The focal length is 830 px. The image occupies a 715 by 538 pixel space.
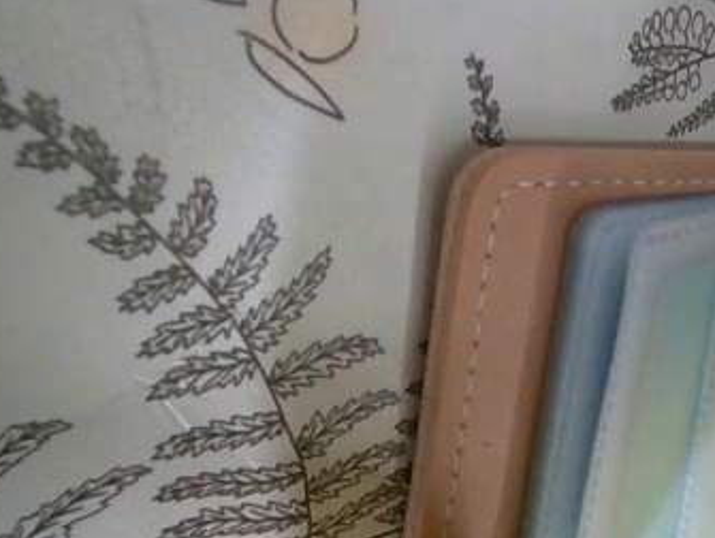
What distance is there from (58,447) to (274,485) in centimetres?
2.0

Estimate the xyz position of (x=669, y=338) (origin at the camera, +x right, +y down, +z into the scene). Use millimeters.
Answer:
(35, 8, 89)

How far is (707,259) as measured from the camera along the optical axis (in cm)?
8.8

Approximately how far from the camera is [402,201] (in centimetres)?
7.5

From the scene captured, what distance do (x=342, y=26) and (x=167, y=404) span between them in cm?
3.3

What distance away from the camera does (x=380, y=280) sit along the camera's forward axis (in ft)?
0.249

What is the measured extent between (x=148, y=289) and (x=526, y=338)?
0.037m

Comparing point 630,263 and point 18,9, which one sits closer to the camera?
point 18,9

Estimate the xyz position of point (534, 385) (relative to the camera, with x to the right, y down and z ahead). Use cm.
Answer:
(1.8, 1.2, 8.4)

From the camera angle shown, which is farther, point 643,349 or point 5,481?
point 643,349

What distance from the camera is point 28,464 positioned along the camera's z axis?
0.064 meters

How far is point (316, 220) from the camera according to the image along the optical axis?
71 mm

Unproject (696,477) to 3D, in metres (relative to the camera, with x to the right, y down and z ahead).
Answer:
(0.044, 0.027, 0.101)

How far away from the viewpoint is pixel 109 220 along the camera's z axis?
62mm

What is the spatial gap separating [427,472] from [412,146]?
3.2 centimetres

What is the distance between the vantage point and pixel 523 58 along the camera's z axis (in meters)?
0.077

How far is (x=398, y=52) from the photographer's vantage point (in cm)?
7.0

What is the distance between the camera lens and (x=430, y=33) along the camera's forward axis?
71 millimetres

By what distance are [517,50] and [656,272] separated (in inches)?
1.08

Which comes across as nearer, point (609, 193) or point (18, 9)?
point (18, 9)
